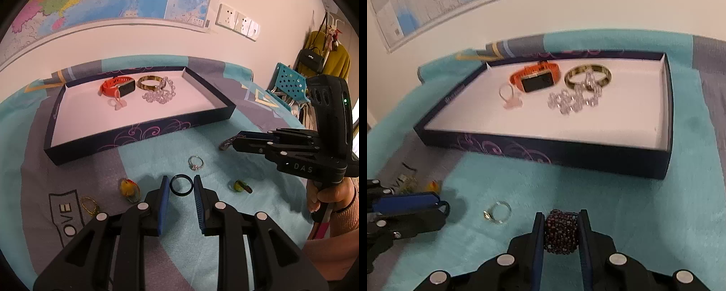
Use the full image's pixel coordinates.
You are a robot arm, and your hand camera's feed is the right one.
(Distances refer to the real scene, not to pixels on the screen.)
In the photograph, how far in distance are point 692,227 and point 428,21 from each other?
657mm

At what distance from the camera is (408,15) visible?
0.454 meters

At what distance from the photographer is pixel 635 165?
0.485ft

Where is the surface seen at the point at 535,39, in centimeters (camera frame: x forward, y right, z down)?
(37.6, -2.2, -19.9)

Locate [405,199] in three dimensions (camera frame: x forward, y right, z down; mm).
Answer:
(149, -116, 41)

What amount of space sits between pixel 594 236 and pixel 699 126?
0.536 ft

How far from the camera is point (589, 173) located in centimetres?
17.2

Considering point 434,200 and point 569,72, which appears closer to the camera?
point 434,200

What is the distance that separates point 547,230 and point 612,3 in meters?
0.345

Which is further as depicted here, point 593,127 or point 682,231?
point 593,127

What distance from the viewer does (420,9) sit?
43.1 cm

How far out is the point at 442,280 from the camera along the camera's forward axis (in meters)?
0.062

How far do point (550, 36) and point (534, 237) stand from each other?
1.185 feet

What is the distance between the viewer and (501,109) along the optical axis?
28.1 cm

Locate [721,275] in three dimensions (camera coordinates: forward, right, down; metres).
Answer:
(0.083, 0.106, 0.077)

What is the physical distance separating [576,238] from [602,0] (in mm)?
349

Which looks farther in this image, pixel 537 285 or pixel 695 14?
pixel 695 14

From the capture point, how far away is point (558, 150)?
171mm

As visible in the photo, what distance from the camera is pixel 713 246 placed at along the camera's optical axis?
99 millimetres

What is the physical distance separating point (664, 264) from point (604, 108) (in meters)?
0.166

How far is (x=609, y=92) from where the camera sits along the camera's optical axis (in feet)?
0.812

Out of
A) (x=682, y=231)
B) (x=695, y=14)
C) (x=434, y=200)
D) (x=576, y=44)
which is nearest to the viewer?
(x=682, y=231)

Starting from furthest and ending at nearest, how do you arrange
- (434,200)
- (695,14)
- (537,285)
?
(695,14), (434,200), (537,285)
